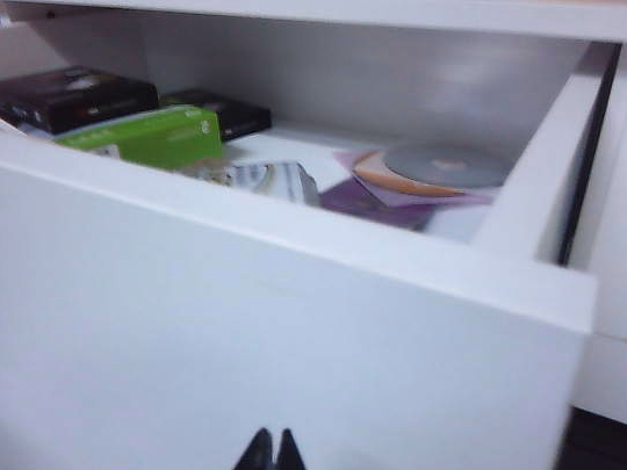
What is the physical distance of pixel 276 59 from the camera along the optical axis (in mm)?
604

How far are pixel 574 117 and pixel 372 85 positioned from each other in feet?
1.070

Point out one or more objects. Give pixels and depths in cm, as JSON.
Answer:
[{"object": "green box", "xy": [158, 136], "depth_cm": 44.8}]

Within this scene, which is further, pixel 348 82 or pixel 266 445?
pixel 348 82

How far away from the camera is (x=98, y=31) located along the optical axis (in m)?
0.632

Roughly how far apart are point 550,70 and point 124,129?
0.372m

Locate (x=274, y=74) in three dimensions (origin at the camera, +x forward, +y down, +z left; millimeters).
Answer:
(613, -186, 45)

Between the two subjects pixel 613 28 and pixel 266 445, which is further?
pixel 613 28

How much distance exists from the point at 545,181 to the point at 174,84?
0.598 m

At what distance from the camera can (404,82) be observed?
540 millimetres

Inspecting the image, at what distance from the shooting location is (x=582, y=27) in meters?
0.297

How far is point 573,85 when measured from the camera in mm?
308

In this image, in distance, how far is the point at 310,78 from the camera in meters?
0.592

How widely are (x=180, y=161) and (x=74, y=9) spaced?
27.1 cm

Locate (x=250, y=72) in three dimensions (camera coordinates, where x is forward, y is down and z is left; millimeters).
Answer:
(628, -193, 75)

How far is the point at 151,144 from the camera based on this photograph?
44.3 centimetres

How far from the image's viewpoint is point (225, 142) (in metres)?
0.556

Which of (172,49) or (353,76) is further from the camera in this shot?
(172,49)
